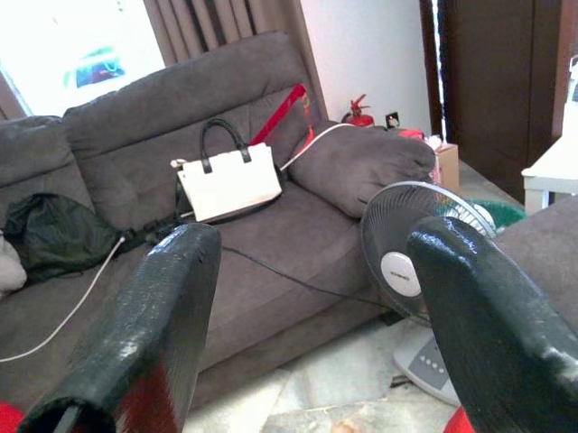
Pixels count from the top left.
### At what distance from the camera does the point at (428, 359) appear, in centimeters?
95.5

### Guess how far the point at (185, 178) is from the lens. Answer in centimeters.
110.9

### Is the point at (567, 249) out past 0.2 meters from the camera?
Yes.

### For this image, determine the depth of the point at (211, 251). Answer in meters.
0.093

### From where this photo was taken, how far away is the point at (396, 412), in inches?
36.0

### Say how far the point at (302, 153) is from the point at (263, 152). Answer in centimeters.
15.7

